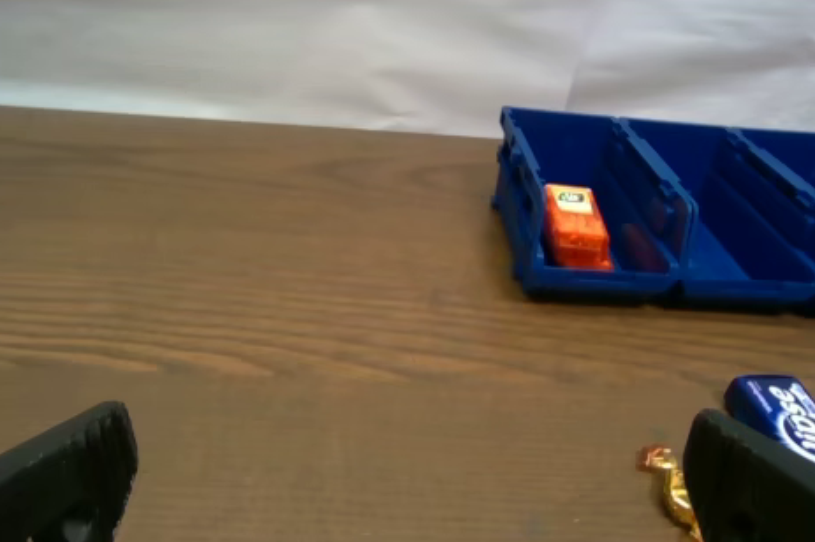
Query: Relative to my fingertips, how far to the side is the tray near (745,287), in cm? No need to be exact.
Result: Right: 22 centimeters.
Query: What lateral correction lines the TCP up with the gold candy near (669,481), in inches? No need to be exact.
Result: Right: 5 inches.
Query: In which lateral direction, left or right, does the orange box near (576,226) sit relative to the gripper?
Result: Right.
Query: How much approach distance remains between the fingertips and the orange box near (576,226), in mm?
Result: About 292 millimeters.
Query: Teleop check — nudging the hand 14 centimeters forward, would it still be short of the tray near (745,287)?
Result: Yes.
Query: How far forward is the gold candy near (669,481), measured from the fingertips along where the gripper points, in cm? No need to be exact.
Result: About 13 centimeters.
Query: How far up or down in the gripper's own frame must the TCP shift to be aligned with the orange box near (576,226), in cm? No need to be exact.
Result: Down: 10 centimeters.
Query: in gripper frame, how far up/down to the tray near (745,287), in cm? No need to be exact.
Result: Down: 13 centimeters.
